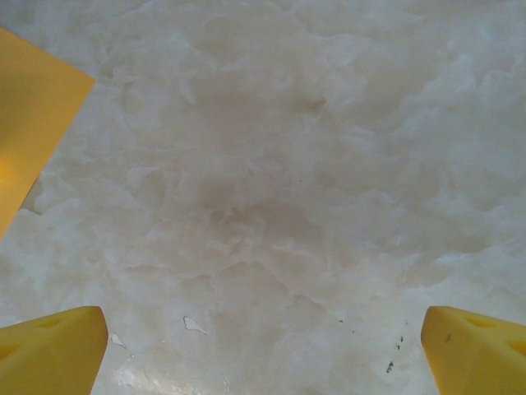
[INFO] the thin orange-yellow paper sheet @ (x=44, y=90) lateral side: left
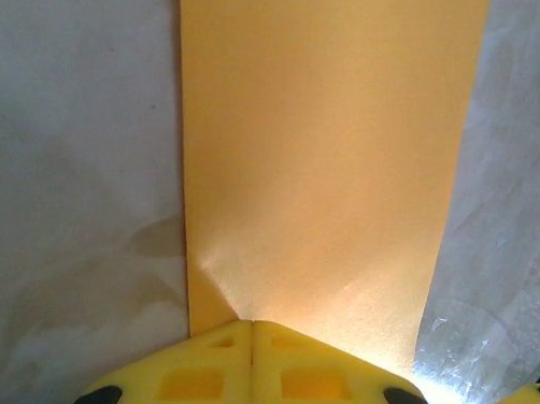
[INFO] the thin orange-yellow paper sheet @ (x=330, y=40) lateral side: right
